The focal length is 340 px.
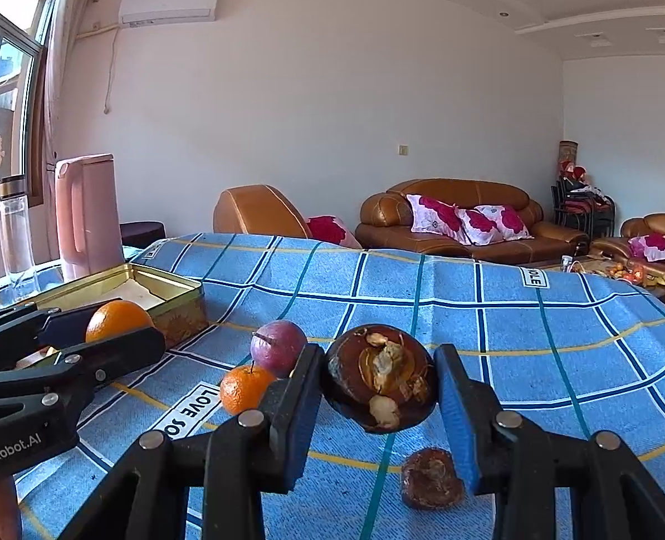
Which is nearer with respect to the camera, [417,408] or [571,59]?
[417,408]

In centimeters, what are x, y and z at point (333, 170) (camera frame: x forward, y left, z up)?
(272.4, -0.1, 81.1)

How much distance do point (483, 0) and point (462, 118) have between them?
136.0 centimetres

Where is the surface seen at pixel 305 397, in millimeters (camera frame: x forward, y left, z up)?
(90, 8, -35)

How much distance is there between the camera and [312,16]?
2.248 m

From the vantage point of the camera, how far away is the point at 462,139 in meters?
3.027

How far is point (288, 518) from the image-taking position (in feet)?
0.514

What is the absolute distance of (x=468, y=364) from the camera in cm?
29.9

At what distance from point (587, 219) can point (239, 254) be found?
146.29 inches

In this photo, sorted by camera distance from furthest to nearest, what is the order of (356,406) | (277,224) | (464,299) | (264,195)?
(264,195), (277,224), (464,299), (356,406)

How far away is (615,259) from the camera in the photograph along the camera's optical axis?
2.255 m

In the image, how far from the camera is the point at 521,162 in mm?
3347

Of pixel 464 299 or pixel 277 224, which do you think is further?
pixel 277 224

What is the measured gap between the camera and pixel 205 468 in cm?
6.7

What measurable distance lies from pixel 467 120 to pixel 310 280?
3.246 meters

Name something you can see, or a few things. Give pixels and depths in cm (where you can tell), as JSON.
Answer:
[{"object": "clear bottle", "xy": [16, 230]}, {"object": "pink jug", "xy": [86, 216], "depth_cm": 46.6}, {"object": "wrinkled brown fruit", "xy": [431, 479], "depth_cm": 15.9}, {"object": "purple fruit", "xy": [278, 347], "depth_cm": 27.9}, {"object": "small orange", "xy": [246, 388], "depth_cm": 23.3}]

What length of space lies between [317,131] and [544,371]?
8.642 feet

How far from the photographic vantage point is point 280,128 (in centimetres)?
248.6
